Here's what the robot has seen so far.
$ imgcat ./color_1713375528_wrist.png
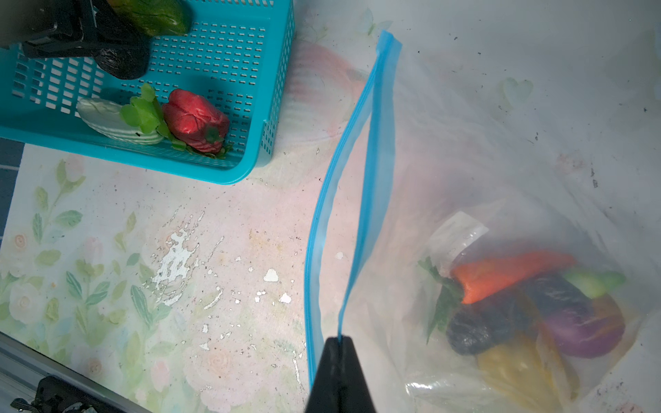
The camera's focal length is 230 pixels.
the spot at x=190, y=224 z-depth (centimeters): 34.6
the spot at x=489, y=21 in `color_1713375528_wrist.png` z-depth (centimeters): 29.0
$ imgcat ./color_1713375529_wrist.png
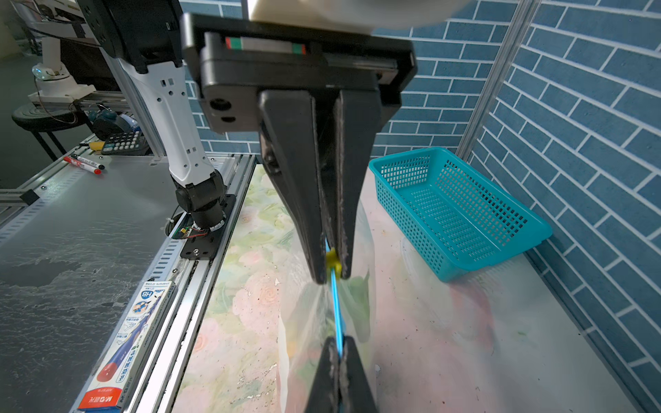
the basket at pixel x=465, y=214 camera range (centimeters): 64.2
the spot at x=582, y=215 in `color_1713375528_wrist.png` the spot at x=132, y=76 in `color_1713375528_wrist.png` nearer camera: spot at x=582, y=215 in `color_1713375528_wrist.png`
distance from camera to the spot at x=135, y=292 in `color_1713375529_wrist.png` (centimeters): 44.4
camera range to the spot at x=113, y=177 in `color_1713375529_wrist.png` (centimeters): 67.0
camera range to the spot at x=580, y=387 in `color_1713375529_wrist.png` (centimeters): 38.0
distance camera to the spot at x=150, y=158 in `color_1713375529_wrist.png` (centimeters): 74.8
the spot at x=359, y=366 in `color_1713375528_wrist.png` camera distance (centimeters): 7.7
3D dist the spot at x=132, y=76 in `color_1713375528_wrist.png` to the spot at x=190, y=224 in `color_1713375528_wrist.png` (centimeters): 22.4
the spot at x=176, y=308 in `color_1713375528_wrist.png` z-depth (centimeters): 34.8
